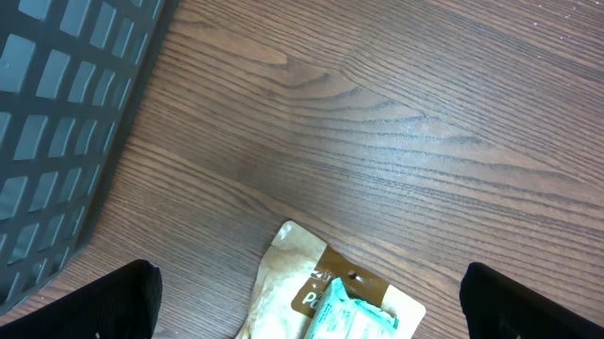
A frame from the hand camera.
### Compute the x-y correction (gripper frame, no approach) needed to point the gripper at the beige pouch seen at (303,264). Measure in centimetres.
To line the gripper up with the beige pouch seen at (303,264) in its own frame, it should move 0.1 cm left and 11.7 cm down.

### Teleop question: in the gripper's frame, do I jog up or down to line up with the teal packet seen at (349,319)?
In the gripper's own frame, pointing straight at the teal packet seen at (349,319) requires the gripper to move down.

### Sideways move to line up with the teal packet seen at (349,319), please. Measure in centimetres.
I need to move sideways to line up with the teal packet seen at (349,319), and the move is 3.7 cm right.

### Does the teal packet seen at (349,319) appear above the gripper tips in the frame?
No.

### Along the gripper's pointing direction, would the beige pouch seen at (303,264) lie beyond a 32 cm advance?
No

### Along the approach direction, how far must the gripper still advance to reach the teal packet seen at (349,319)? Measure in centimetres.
Along the gripper's pointing direction, the teal packet seen at (349,319) lies ahead of the fingertips by 9.9 cm.

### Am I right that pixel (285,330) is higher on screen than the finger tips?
No.

